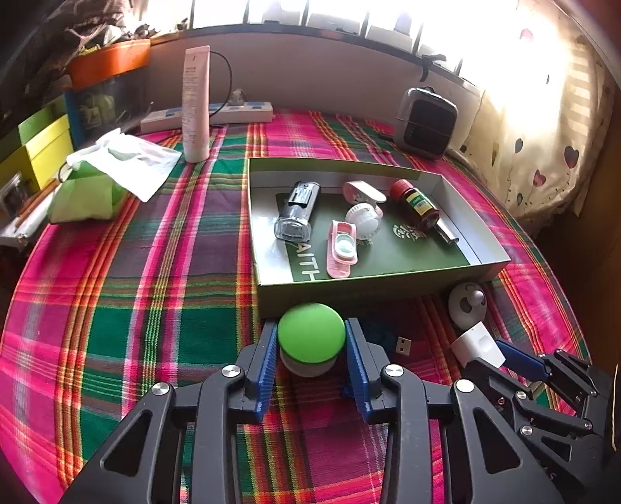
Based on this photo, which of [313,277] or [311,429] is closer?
[311,429]

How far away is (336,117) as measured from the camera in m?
0.473

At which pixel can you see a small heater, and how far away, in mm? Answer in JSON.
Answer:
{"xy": [426, 124], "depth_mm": 350}

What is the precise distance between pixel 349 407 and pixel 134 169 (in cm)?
29.6

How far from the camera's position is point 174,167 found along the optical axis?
0.240m

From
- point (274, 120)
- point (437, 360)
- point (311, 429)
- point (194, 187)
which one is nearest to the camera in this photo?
point (311, 429)

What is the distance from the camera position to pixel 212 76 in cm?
40.6

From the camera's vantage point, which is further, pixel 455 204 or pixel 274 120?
pixel 274 120

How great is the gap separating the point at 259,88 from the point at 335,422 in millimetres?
620

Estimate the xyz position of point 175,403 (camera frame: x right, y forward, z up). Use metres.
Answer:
(-0.046, 0.063, -0.048)

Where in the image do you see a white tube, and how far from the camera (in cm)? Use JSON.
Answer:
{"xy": [196, 105], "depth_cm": 19.9}

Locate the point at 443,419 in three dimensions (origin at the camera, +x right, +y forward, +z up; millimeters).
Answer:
(47, 61, -55)

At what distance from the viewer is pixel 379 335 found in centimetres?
13.7

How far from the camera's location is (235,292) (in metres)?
0.153

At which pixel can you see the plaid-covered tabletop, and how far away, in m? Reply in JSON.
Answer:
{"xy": [155, 287], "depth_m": 0.144}

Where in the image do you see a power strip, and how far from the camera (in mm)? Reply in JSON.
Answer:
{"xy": [217, 116], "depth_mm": 347}

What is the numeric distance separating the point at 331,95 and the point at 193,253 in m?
0.523

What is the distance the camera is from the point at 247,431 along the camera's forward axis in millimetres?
100

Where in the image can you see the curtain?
(543, 147)

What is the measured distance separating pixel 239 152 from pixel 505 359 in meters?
0.359

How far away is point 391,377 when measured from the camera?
74 mm

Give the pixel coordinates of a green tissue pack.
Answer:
(85, 194)

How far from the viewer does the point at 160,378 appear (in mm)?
107
